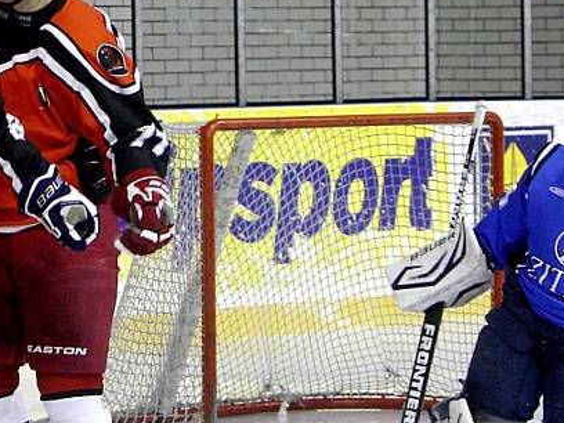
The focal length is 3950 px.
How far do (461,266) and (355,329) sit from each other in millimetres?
3611

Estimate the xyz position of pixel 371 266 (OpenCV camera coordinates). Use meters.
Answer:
(0.34, 0.21, 14.92)

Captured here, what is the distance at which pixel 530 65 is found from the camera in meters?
19.3

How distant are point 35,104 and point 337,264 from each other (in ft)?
21.3

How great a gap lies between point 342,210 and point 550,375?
371cm

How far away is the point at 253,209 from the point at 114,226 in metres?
6.33

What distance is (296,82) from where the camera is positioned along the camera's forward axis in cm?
2349

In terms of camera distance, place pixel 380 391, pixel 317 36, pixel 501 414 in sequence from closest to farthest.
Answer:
pixel 501 414 → pixel 380 391 → pixel 317 36

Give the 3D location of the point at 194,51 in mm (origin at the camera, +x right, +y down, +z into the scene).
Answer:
(-501, -911, 22540)

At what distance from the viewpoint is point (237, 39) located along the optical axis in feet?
59.6

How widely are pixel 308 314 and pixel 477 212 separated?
2.34 ft

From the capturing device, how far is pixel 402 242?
14641mm

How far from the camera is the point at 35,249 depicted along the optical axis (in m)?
8.23

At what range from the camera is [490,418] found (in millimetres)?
10785

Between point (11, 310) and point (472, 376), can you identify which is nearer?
point (11, 310)

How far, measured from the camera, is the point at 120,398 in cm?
1216

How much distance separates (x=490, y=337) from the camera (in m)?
10.9

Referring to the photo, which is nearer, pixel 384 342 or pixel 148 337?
pixel 148 337

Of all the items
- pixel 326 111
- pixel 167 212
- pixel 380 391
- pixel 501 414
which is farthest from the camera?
pixel 326 111

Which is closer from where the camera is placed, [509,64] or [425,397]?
[425,397]

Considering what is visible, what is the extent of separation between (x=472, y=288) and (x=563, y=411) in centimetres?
47

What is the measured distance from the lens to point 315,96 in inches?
951

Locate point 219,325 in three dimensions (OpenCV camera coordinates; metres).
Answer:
(-0.22, 0.41, 14.03)
